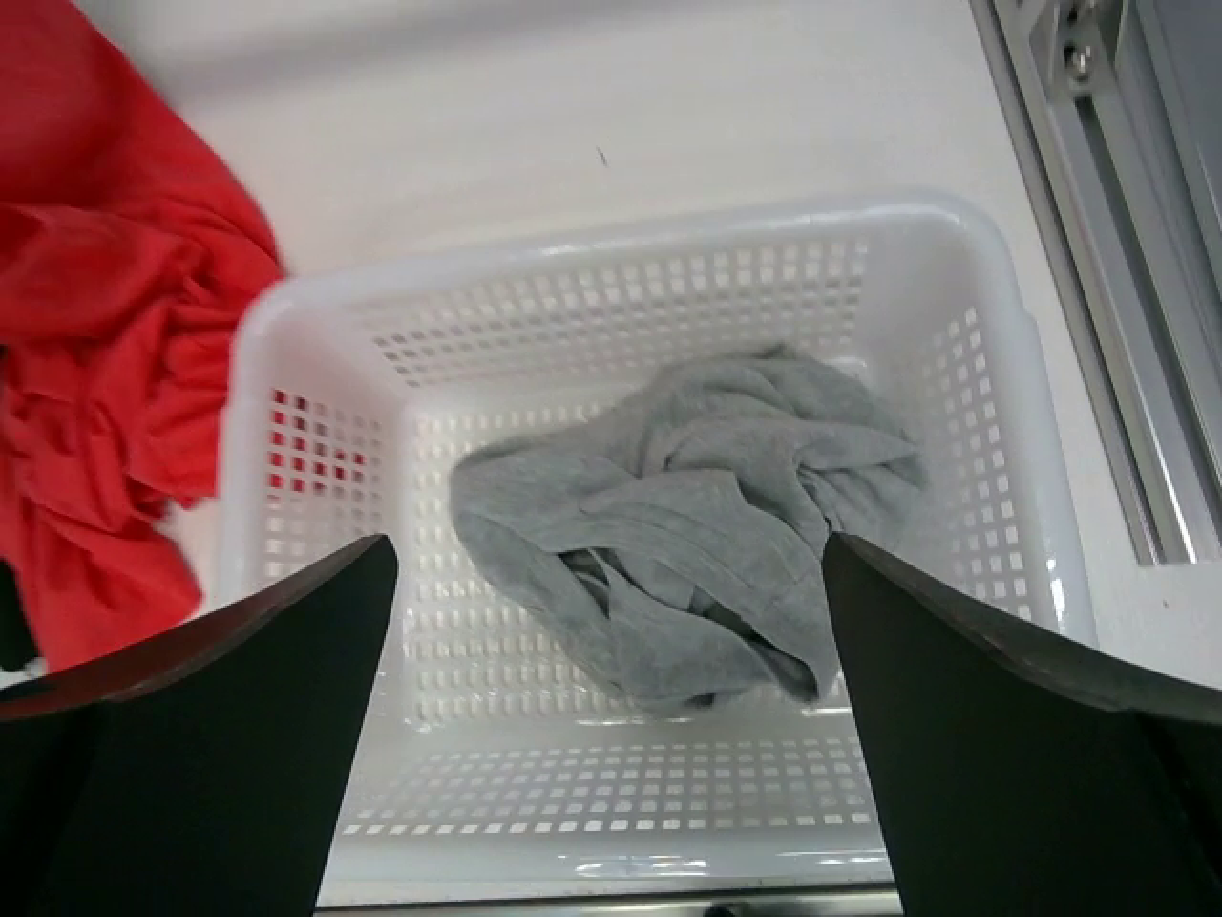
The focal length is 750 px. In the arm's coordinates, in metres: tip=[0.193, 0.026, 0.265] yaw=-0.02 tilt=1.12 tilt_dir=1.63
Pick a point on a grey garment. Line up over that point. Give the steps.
Grey garment: pixel (659, 530)
Where the gripper would land: (677, 605)
Offset right in the picture ≈ -0.006 m
Offset up in the picture ≈ 0.032 m
Picture right, in the arm's axes = (cos(yaw), sin(yaw)) = (cos(-0.02), sin(-0.02)) = (1.000, -0.020)
Picture up, in the arm's axes = (-sin(yaw), cos(yaw)) = (0.020, 1.000)
Move = offset right * picture right + offset up * picture up = -0.006 * (1.000, -0.020) + 0.032 * (0.020, 1.000) = (-0.005, 0.032) m
Goal = tip + move = (0.193, 0.026) + (-0.005, 0.032) = (0.188, 0.058) m
Length of the move = sqrt((-0.005)^2 + 0.032^2) = 0.032 m
Lined up to begin with (within 0.02 m)? 0.032 >= 0.02, so no
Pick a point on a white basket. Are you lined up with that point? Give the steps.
White basket: pixel (506, 782)
Where the gripper would land: (677, 605)
Offset right in the picture ≈ -0.080 m
Offset up in the picture ≈ -0.078 m
Picture right, in the arm's axes = (cos(yaw), sin(yaw)) = (cos(-0.02), sin(-0.02)) = (1.000, -0.020)
Picture up, in the arm's axes = (-sin(yaw), cos(yaw)) = (0.020, 1.000)
Move = offset right * picture right + offset up * picture up = -0.080 * (1.000, -0.020) + (-0.078) * (0.020, 1.000) = (-0.082, -0.076) m
Goal = tip + move = (0.193, 0.026) + (-0.082, -0.076) = (0.111, -0.050) m
Length of the move = sqrt((-0.082)^2 + (-0.076)^2) = 0.112 m
Lined up (within 0.02 m)? 0.112 >= 0.02, so no
